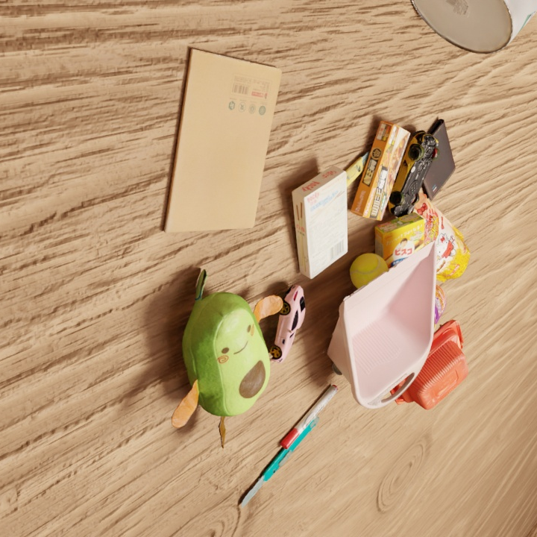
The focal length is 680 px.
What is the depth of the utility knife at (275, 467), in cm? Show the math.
Edge pixels: (316, 418), (240, 507)
Actual size across the line of sight ≈ 19.9 cm
Apparent size = √((316 − 240)² + (507 − 418)²) = 117 px
Distance = focal length × actual size / apparent size = 680 × 19.9 / 117 = 115.7 cm
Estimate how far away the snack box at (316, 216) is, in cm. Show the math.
Edge pixels: (320, 173), (321, 272)
Actual size across the line of sight ≈ 14.6 cm
Apparent size = √((321 − 320)² + (272 − 173)²) = 99 px
Distance = focal length × actual size / apparent size = 680 × 14.6 / 99 = 100.3 cm
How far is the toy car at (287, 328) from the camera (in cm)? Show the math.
Edge pixels: (298, 285), (280, 362)
Actual size across the line of sight ≈ 11.8 cm
Apparent size = √((298 − 280)² + (362 − 285)²) = 79 px
Distance = focal length × actual size / apparent size = 680 × 11.8 / 79 = 101.6 cm
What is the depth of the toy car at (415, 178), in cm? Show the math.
Edge pixels: (429, 132), (393, 216)
Actual size across the line of sight ≈ 15.7 cm
Apparent size = √((429 − 393)² + (216 − 132)²) = 91 px
Distance = focal length × actual size / apparent size = 680 × 15.7 / 91 = 117.3 cm
